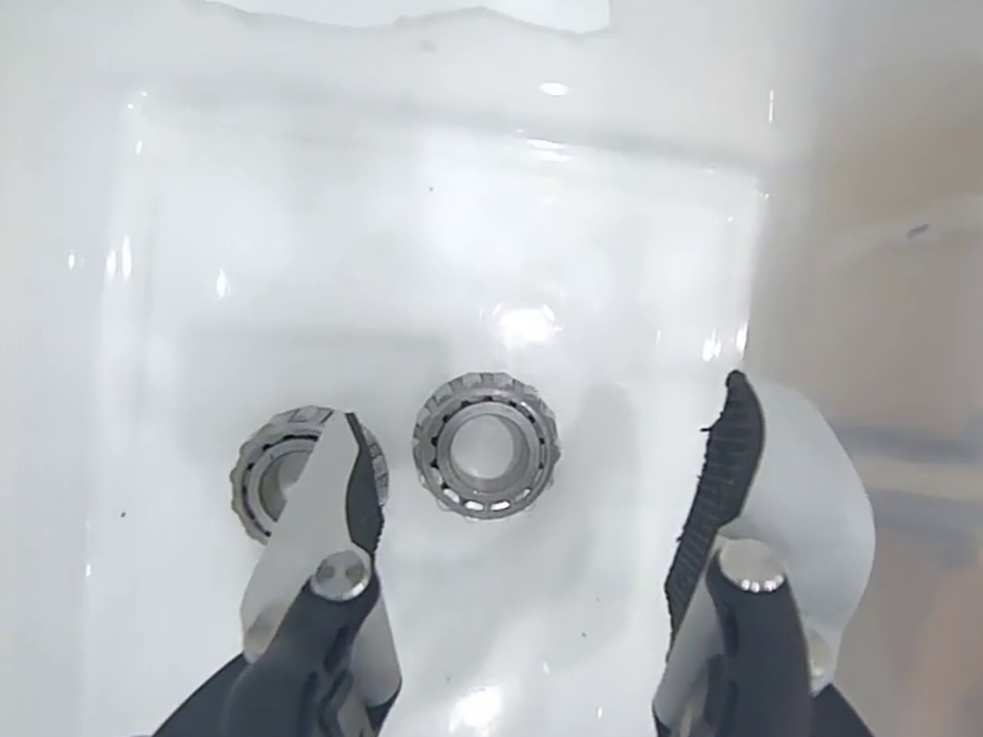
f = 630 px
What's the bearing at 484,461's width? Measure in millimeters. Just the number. 36
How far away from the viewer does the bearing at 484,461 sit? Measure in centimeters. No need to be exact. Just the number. 16
